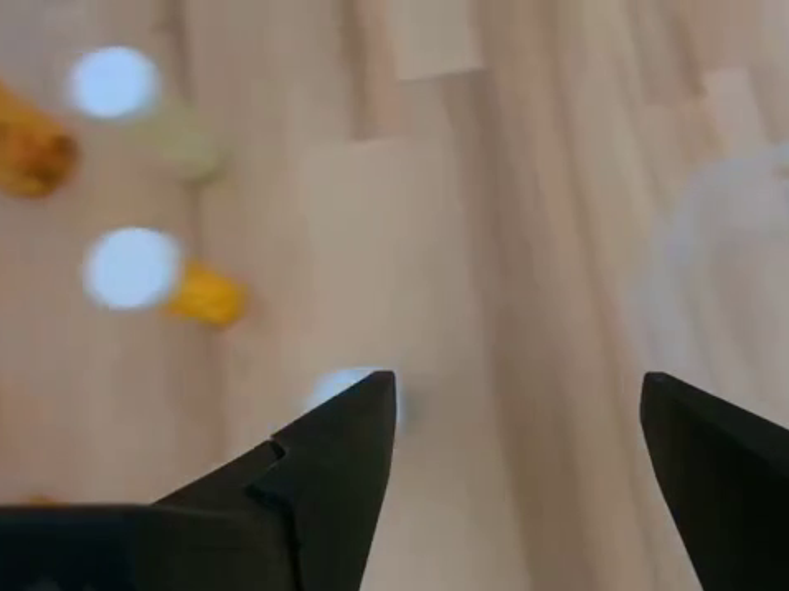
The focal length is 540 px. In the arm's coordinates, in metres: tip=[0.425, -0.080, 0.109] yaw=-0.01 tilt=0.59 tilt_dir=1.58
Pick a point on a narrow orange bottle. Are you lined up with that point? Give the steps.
Narrow orange bottle: pixel (14, 149)
Where the gripper would land: (504, 410)
Error right in the picture: about -0.199 m
Error up in the picture: about 0.102 m
Picture right, in the arm's axes = (cos(yaw), sin(yaw)) = (cos(-0.01), sin(-0.01)) = (1.000, -0.010)
Picture up, in the arm's axes = (-sin(yaw), cos(yaw)) = (0.010, 1.000)
Move = error right * picture right + error up * picture up = -0.199 * (1.000, -0.010) + 0.102 * (0.010, 1.000) = (-0.198, 0.104) m
New position = tip + move = (0.425, -0.080) + (-0.198, 0.104) = (0.227, 0.024) m
Length of the move = sqrt((-0.198)^2 + 0.104^2) = 0.224 m
Lined up (within 0.02 m)? 0.224 >= 0.02, so no
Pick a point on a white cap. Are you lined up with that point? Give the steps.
White cap: pixel (132, 273)
Where the gripper would land: (504, 410)
Error right in the picture: about -0.118 m
Error up in the picture: about 0.040 m
Picture right, in the arm's axes = (cos(yaw), sin(yaw)) = (cos(-0.01), sin(-0.01)) = (1.000, -0.010)
Picture up, in the arm's axes = (-sin(yaw), cos(yaw)) = (0.010, 1.000)
Move = error right * picture right + error up * picture up = -0.118 * (1.000, -0.010) + 0.040 * (0.010, 1.000) = (-0.118, 0.041) m
New position = tip + move = (0.425, -0.080) + (-0.118, 0.041) = (0.307, -0.039) m
Length of the move = sqrt((-0.118)^2 + 0.041^2) = 0.125 m
Lined up (within 0.02 m)? 0.125 >= 0.02, so no
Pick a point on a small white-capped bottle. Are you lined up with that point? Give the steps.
Small white-capped bottle: pixel (121, 96)
Where the gripper would land: (504, 410)
Error right in the picture: about -0.130 m
Error up in the picture: about 0.100 m
Picture right, in the arm's axes = (cos(yaw), sin(yaw)) = (cos(-0.01), sin(-0.01)) = (1.000, -0.010)
Picture up, in the arm's axes = (-sin(yaw), cos(yaw)) = (0.010, 1.000)
Move = error right * picture right + error up * picture up = -0.130 * (1.000, -0.010) + 0.100 * (0.010, 1.000) = (-0.129, 0.101) m
New position = tip + move = (0.425, -0.080) + (-0.129, 0.101) = (0.296, 0.021) m
Length of the move = sqrt((-0.129)^2 + 0.101^2) = 0.164 m
Lined up (within 0.02 m)? 0.164 >= 0.02, so no
